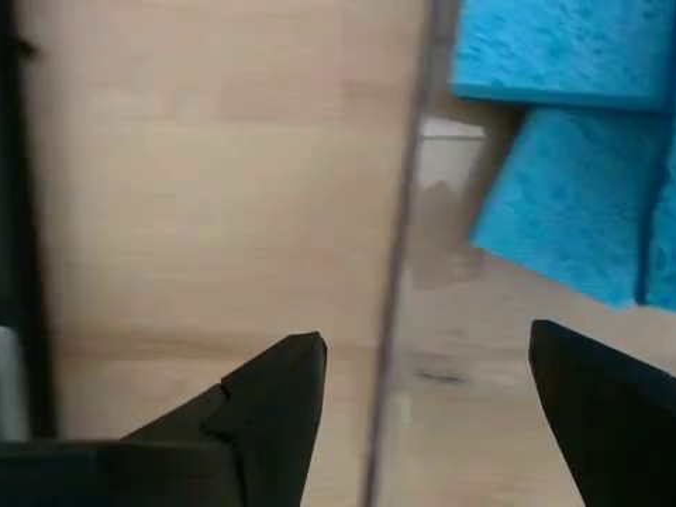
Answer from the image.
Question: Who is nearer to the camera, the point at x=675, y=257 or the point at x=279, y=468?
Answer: point at x=279, y=468

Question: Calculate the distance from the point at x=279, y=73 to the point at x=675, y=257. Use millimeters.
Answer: 151

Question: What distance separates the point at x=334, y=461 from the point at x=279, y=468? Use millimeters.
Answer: 134

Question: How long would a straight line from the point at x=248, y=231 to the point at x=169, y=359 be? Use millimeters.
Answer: 63

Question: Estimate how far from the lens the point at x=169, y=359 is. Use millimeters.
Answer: 194

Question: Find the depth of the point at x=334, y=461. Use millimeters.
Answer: 197

